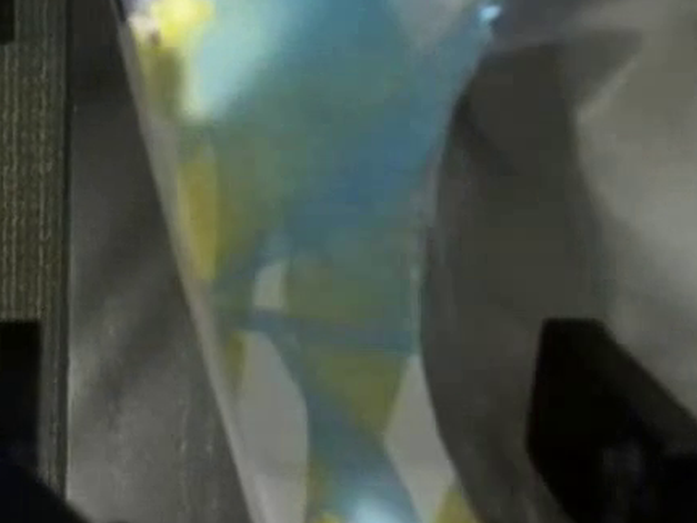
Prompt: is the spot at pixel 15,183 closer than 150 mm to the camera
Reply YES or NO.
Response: NO

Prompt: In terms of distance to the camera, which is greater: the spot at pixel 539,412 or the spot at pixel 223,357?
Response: The spot at pixel 539,412

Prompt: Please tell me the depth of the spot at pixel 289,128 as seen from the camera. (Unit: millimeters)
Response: 135 mm

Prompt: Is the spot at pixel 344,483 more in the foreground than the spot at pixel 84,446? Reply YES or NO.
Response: YES

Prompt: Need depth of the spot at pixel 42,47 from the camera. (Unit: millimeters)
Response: 264 mm

